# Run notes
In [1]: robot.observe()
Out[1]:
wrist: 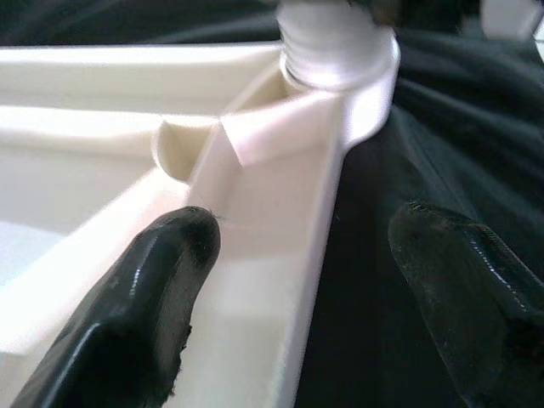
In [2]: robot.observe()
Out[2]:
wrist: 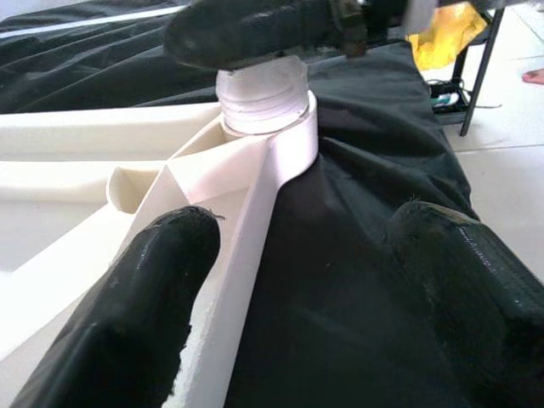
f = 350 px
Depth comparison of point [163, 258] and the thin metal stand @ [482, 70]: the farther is the thin metal stand @ [482, 70].
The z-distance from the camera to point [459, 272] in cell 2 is 2.7 inches.
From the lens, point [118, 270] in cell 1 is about 2.5 inches away.
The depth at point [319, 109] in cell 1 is 7.7 inches.
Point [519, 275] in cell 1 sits 2.5 inches from the camera.
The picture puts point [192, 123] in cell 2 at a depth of 9.2 inches.
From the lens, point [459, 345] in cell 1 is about 2.8 inches away.
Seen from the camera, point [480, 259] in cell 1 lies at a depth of 2.6 inches.
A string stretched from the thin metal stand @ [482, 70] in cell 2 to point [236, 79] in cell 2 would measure 34.5 inches.
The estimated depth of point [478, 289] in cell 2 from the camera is 2.5 inches.
